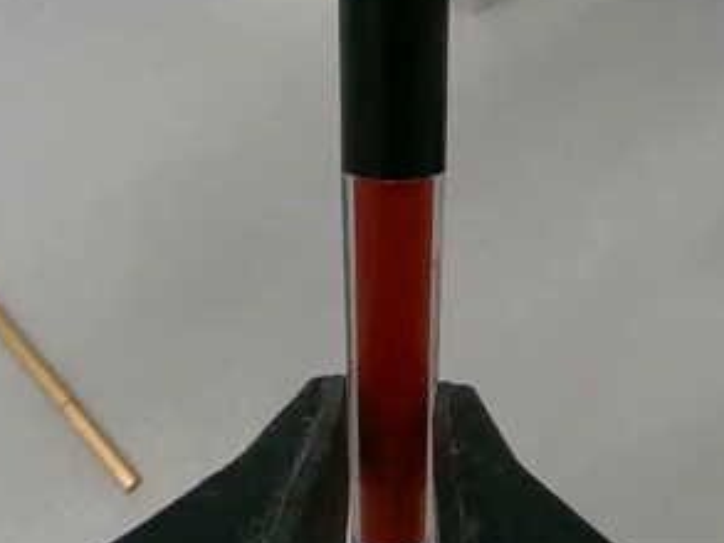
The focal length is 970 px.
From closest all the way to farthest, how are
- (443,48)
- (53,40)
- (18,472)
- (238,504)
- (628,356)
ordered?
(238,504), (443,48), (18,472), (628,356), (53,40)

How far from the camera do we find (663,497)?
14.53 inches

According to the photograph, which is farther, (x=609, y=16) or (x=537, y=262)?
(x=609, y=16)

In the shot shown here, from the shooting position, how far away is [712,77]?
17.20 inches

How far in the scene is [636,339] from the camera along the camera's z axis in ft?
1.28

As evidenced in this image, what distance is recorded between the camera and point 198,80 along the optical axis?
41.9 cm

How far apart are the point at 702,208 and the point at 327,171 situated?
0.16 m

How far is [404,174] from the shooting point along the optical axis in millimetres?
118

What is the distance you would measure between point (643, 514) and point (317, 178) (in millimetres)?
188

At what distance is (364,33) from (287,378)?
0.901ft

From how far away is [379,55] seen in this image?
0.369 feet

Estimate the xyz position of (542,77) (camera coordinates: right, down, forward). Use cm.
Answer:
(8.1, -8.7, 43.0)

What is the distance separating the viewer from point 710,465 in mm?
375

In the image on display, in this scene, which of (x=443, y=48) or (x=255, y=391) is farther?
(x=255, y=391)

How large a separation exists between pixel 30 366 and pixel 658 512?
0.806ft

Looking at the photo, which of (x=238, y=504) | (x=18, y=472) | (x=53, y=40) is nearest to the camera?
(x=238, y=504)

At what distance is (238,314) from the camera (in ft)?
1.26

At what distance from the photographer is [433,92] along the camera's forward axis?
11.6cm

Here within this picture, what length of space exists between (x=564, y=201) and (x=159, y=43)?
187mm

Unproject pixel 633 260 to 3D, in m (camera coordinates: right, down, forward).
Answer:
(0.115, -0.005, 0.403)

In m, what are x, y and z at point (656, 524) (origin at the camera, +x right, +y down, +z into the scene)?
(0.114, 0.098, 0.366)

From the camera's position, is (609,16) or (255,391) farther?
(609,16)

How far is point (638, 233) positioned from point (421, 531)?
289 millimetres
